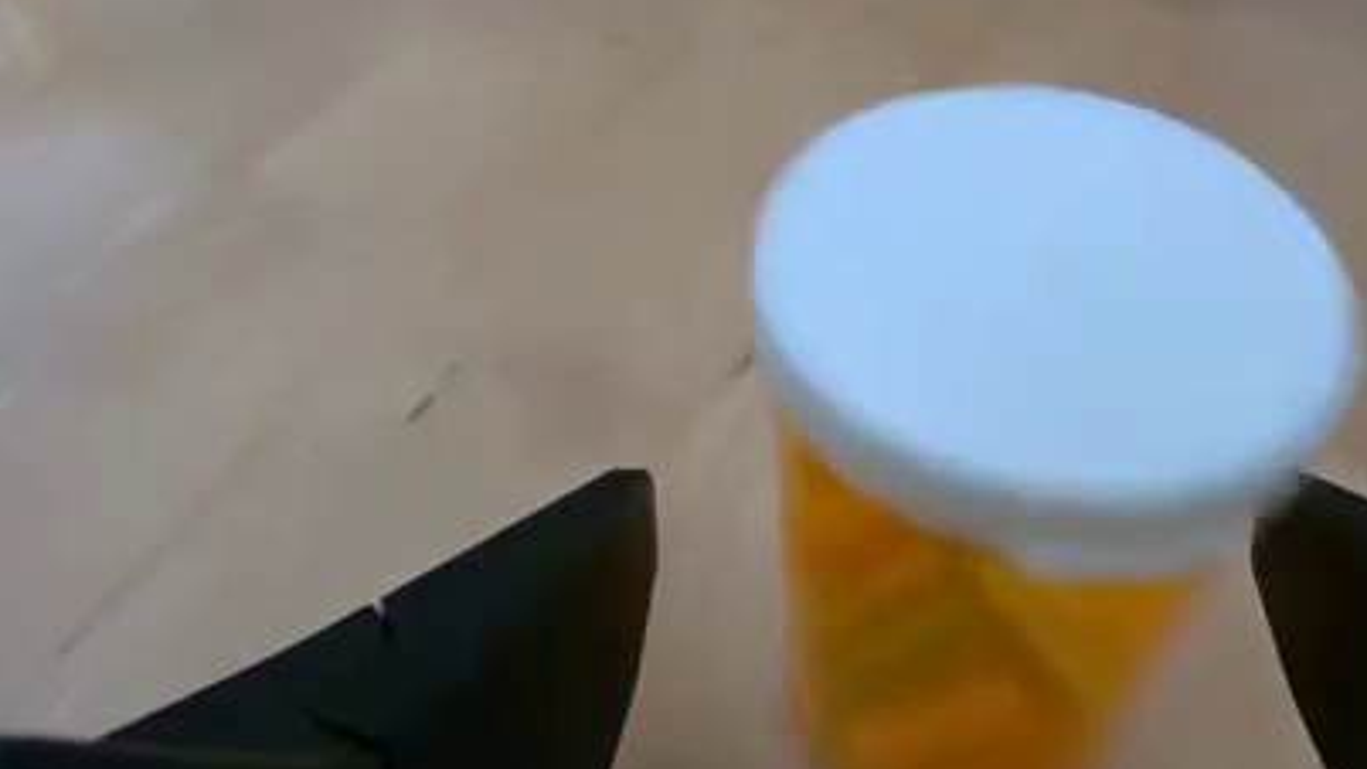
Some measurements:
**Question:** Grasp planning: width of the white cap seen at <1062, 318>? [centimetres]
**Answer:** 4.3 cm.

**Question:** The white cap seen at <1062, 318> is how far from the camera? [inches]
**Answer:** 3.1 in.

